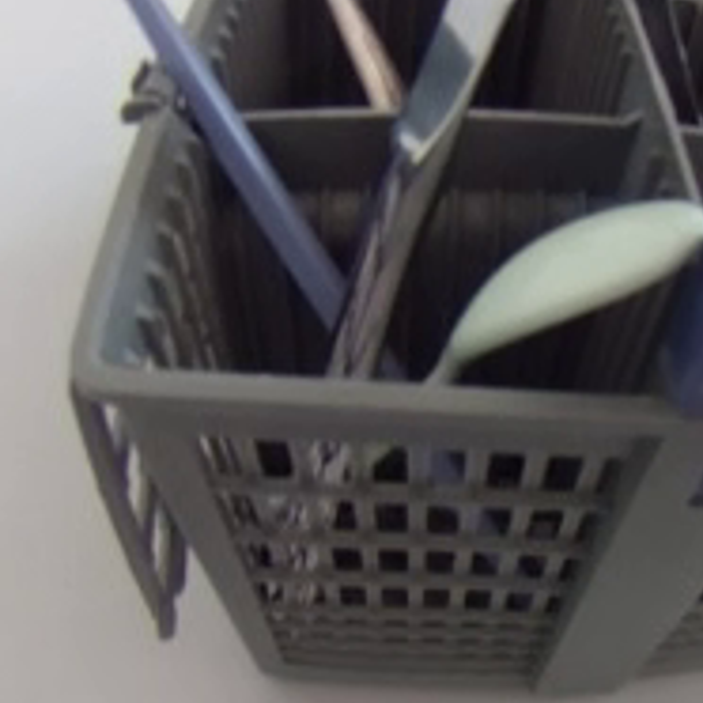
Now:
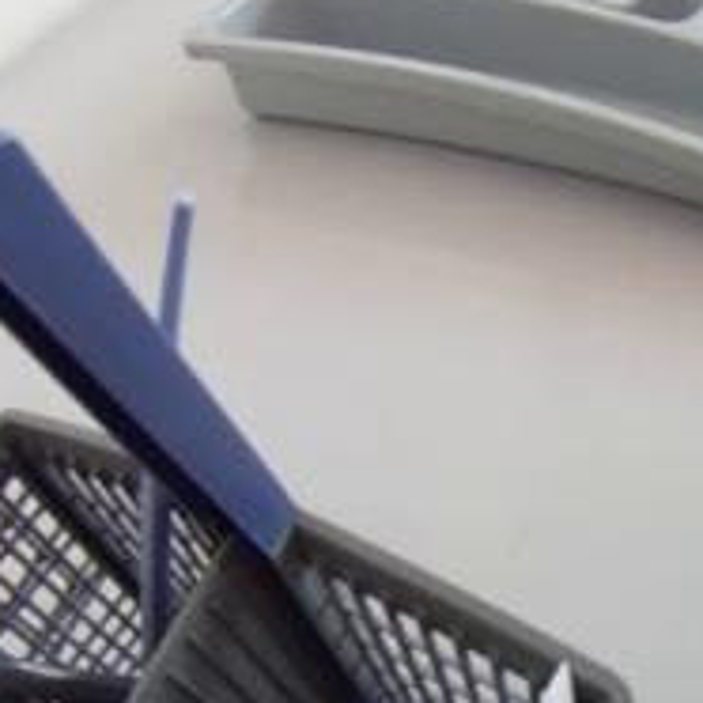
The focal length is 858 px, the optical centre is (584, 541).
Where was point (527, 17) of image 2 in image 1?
out of view
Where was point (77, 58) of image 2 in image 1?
out of view
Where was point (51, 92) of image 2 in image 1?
out of view
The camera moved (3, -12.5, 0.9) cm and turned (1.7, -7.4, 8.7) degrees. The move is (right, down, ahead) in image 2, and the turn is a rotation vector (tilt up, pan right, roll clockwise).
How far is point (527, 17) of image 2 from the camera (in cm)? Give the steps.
In image 1: out of view, so can't triangulate
Depth by eye ≈ 36.5 cm
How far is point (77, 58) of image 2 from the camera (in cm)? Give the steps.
In image 1: out of view, so can't triangulate
Depth by eye ≈ 45.7 cm
